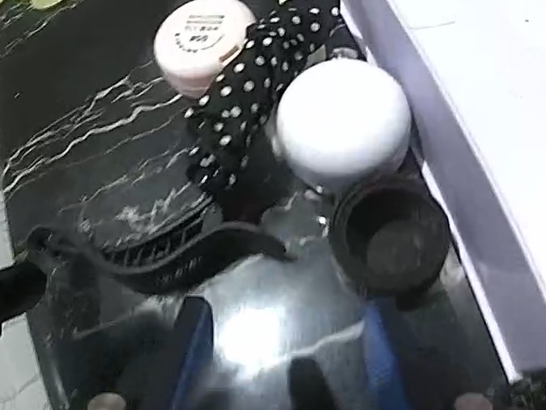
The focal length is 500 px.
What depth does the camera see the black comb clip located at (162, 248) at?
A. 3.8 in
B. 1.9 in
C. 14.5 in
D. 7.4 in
D
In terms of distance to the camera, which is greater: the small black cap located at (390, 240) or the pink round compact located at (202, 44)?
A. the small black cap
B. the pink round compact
B
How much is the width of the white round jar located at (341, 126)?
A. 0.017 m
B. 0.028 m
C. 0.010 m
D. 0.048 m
D
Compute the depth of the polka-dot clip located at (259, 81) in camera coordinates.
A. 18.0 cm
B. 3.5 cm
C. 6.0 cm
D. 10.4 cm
A
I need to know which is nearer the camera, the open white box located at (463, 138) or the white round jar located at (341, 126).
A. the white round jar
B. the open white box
B
